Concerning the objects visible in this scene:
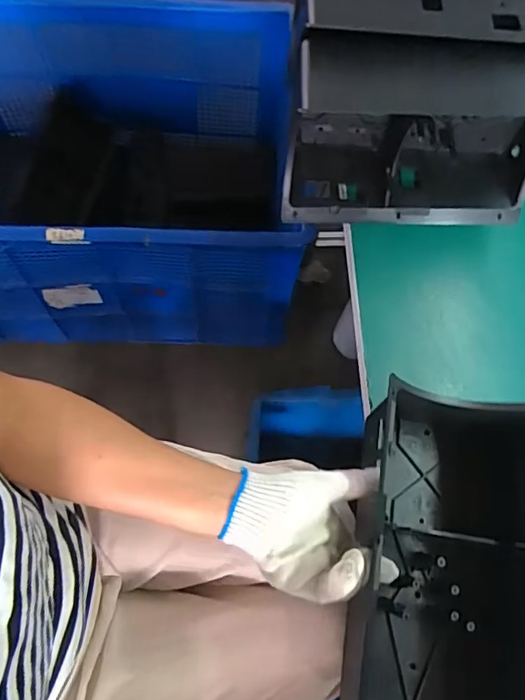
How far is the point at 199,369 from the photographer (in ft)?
4.675

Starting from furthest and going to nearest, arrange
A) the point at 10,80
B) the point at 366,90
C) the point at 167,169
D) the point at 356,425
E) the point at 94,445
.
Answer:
the point at 167,169 > the point at 10,80 > the point at 356,425 > the point at 366,90 > the point at 94,445

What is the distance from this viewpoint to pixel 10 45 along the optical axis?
1.182 meters

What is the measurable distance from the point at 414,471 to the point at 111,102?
3.999ft

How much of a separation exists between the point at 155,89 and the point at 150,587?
3.889 ft

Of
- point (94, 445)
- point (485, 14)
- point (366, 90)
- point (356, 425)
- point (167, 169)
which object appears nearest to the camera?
point (94, 445)

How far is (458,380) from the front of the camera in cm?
61.4

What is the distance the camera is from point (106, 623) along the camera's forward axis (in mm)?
495

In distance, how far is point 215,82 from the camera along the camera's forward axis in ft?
4.204

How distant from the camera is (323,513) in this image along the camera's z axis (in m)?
0.438

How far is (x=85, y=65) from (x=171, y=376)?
76.5cm

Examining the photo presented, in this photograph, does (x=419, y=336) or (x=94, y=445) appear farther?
(x=419, y=336)

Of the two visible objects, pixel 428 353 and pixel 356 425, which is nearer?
pixel 428 353

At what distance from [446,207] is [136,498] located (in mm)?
519

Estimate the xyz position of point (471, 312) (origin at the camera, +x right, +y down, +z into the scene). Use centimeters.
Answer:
(25.1, -4.1, 64.2)

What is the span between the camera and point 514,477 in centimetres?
54.9

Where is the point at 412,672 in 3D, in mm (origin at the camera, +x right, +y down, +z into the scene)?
(144, 311, 480)

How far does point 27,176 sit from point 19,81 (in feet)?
0.730

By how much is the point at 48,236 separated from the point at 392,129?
59.0 cm

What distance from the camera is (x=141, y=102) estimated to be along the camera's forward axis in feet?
4.452

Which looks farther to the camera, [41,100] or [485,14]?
[41,100]

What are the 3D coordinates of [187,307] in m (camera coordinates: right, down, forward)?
(-0.174, -0.090, 1.206)

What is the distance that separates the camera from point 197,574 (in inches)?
20.71
